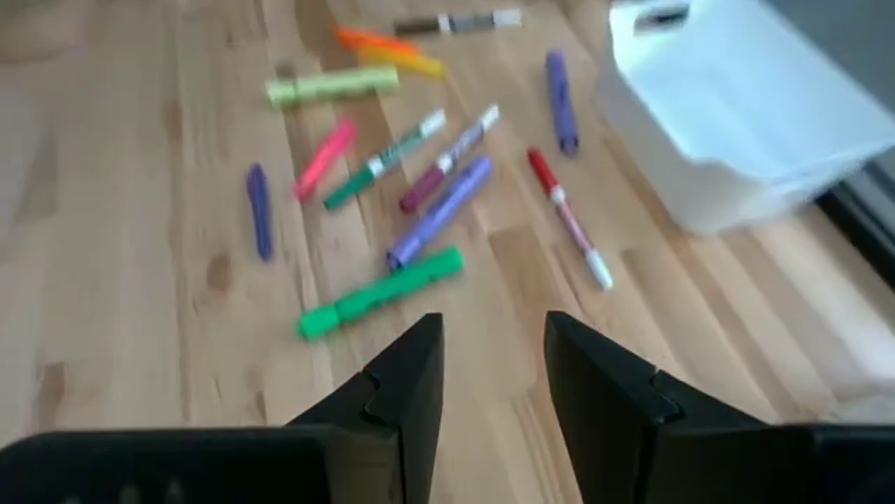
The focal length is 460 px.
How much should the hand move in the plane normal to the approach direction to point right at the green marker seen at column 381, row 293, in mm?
62 left, 79 down

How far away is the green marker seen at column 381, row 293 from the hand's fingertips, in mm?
209

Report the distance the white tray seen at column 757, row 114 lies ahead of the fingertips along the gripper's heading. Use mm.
320

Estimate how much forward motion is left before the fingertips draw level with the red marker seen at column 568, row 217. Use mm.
249

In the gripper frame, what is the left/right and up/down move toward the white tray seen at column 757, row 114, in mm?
255 right, 30 up

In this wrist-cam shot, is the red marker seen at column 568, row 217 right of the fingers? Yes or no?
yes

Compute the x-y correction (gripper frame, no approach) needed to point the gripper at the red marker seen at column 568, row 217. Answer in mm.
78 right, 44 down

